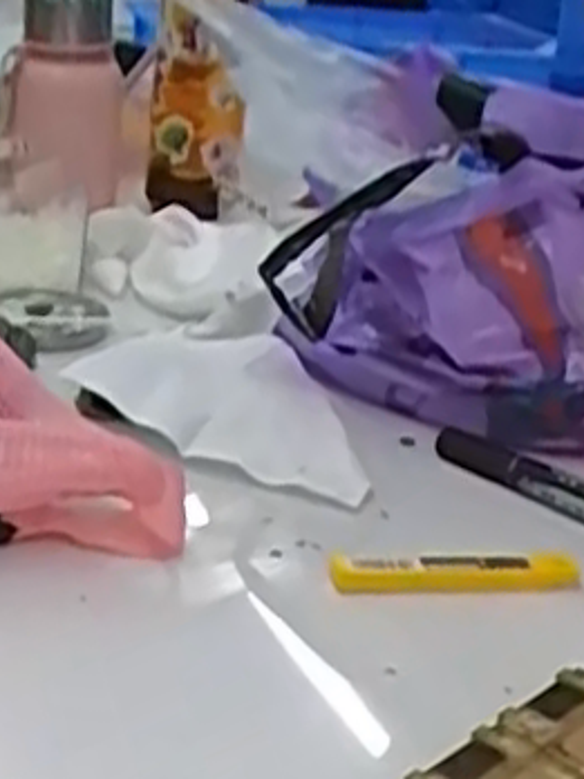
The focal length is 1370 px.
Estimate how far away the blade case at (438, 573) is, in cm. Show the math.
Opposite edges: (330, 574), (579, 571)
Actual size ≈ 10.3 cm
Apparent size = sqrt((579 - 330)^2 + (574 - 571)^2) = 249 px
Distance = focal length * actual size / apparent size = 1370 * 10.3 / 249 = 56.7 cm
